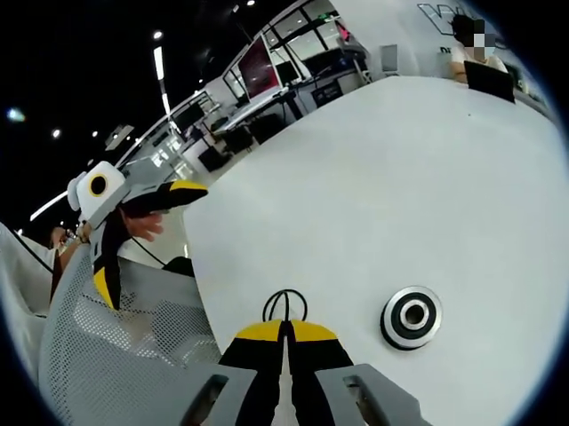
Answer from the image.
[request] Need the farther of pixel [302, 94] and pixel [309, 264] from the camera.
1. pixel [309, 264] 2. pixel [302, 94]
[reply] 2. pixel [302, 94]
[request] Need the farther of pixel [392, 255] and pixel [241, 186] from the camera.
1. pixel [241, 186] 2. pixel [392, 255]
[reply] 1. pixel [241, 186]
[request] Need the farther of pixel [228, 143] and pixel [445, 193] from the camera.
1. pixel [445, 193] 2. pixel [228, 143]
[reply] 2. pixel [228, 143]
